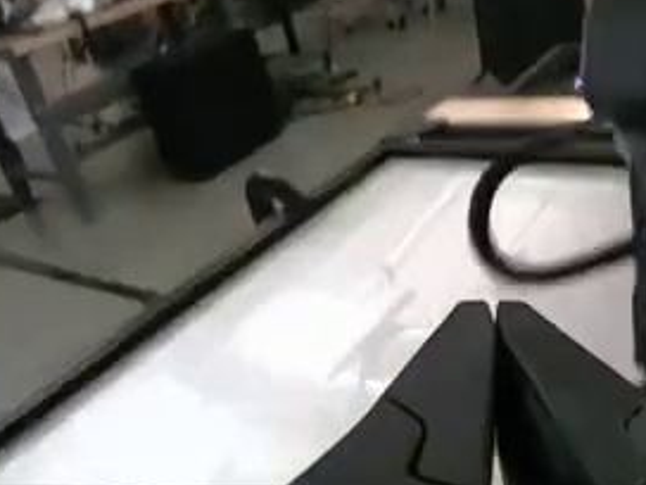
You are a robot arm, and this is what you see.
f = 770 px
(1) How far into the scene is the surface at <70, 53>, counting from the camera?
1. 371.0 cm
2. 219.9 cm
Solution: 1
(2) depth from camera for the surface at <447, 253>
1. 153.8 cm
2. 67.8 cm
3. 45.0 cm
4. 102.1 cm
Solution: 2
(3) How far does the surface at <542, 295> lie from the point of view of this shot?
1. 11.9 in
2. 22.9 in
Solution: 2
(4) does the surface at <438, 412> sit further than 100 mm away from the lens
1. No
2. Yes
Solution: 1
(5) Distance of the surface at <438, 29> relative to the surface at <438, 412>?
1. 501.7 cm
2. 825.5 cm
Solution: 1
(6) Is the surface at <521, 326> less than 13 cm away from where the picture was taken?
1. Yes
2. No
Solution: 1
